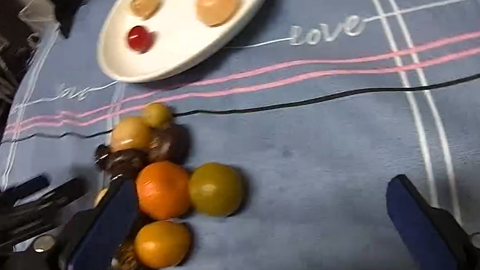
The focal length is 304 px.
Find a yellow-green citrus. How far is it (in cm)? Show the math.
Pixel: (216, 188)
Edges: (188, 189), (245, 189)
Span in the image = 245 − 188 = 57 px
True span ≈ 4.0 cm
Depth = focal length × true span / span in the image = 304 × 4.0 / 57 = 21.3 cm
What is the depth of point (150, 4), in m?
0.375
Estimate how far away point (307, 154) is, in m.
0.209
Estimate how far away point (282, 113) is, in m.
0.235
